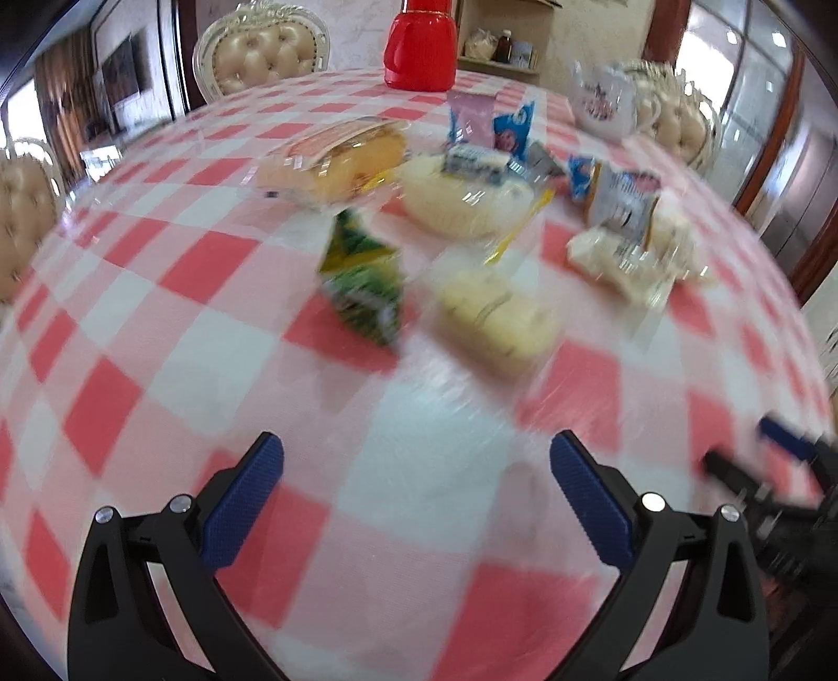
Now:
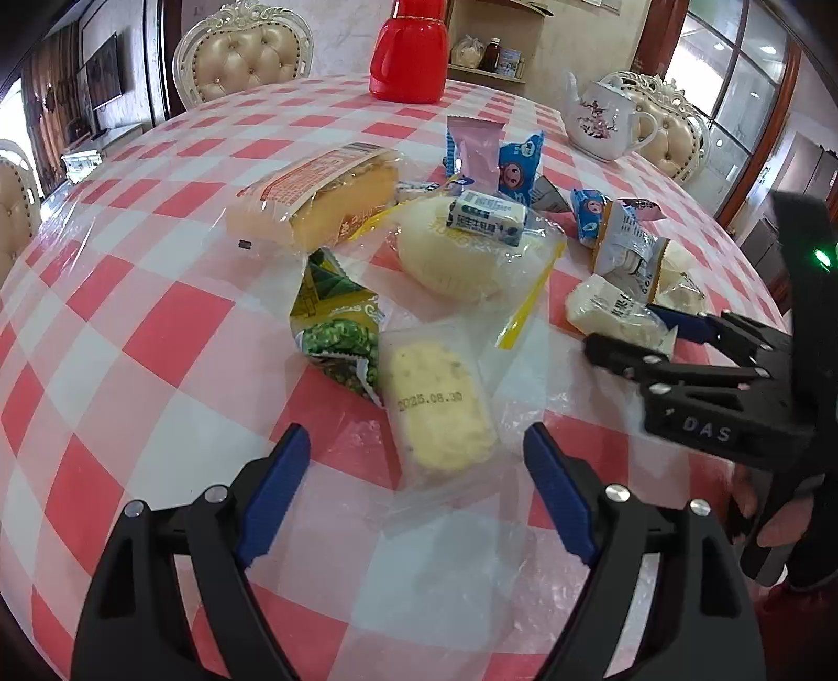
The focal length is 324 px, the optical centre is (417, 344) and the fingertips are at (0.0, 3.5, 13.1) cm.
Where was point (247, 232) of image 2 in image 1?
[274, 184]
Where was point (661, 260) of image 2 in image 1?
[652, 215]
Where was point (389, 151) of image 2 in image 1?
[398, 121]
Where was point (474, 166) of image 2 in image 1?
[472, 133]
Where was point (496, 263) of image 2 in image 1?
[484, 201]
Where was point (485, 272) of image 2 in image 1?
[475, 208]
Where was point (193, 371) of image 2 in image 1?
[221, 292]
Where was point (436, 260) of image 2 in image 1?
[432, 200]
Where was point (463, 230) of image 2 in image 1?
[455, 175]
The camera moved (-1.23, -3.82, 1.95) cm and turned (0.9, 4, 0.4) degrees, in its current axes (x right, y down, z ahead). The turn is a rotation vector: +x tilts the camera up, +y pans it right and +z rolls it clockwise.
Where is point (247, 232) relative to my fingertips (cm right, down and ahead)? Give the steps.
Match in image 1: (274, 184)
Lens distortion: too large to triangulate
Depth by eye ≈ 14.6 cm
Right of the camera ≈ -9.0 cm
Down from the camera ≈ -5.9 cm
Offset = (right, down, depth) − fingertips = (-9.0, -5.9, 14.6) − (0.0, 3.5, 13.1) = (-9.0, -9.4, 1.5) cm
Would closing now pinch that exact spot? no
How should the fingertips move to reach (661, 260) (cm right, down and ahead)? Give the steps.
Match in image 1: (652, 215)
Lens distortion: too large to triangulate
Depth by eye ≈ 19.1 cm
Right of the camera ≈ 18.8 cm
Down from the camera ≈ -6.4 cm
Offset = (right, down, depth) − fingertips = (18.8, -6.4, 19.1) − (0.0, 3.5, 13.1) = (18.8, -9.9, 6.0) cm
Would closing now pinch that exact spot? no
